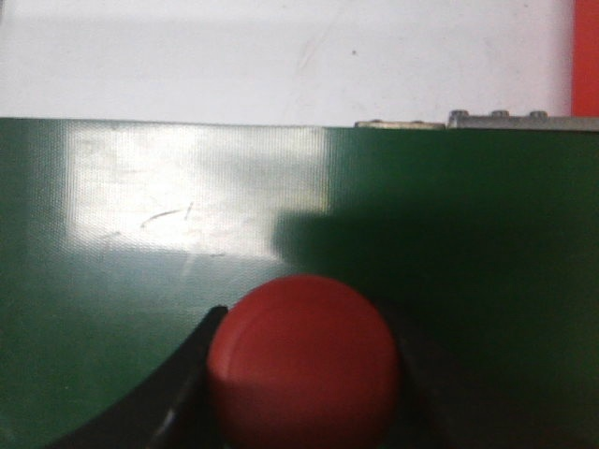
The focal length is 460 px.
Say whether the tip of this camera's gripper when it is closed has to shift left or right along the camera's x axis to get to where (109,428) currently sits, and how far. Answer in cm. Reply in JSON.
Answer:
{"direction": "left", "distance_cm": 2.9}

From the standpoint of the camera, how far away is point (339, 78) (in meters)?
0.24

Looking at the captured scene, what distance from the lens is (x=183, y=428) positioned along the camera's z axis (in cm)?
6.7

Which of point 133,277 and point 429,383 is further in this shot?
point 133,277

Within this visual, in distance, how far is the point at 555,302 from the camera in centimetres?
16.0

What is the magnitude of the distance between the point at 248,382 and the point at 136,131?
0.12m

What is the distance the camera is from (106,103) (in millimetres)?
247

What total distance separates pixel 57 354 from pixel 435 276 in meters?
0.14

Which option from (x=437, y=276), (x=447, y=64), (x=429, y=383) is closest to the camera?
(x=429, y=383)

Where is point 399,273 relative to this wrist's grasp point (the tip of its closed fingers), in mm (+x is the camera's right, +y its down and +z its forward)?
(33, -11, 46)

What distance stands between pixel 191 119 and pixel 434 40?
0.13 m

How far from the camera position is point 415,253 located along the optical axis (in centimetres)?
16.2

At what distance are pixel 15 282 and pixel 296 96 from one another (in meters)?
0.15

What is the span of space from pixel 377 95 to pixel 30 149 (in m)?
0.16

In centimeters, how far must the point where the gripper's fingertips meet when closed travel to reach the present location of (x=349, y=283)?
5.0

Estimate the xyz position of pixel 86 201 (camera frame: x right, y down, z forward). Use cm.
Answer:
(-7.6, -0.4, 16.9)

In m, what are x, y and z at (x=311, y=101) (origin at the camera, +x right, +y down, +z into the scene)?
(0.008, -0.059, 0.241)

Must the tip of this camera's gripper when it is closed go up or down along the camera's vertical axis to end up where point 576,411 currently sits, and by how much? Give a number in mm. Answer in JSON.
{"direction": "down", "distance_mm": 35}

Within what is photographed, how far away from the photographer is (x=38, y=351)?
166 millimetres

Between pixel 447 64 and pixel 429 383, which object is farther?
pixel 447 64

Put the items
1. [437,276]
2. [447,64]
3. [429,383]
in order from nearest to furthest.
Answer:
[429,383] < [437,276] < [447,64]

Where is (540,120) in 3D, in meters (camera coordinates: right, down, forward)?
(0.086, -0.033, 0.163)

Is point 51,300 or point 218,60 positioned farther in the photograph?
point 218,60

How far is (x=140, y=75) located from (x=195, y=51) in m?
0.03

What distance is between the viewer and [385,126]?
0.548 feet

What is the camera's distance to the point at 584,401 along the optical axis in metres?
0.16

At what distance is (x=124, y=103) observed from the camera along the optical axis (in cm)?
24.6
